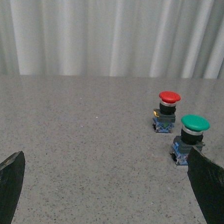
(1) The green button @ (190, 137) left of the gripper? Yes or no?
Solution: no
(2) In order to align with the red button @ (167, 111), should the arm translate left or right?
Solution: I'd say right.
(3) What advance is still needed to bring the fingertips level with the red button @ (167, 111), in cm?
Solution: 24.4 cm ahead.
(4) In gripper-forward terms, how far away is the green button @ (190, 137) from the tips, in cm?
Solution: Still 15.1 cm.
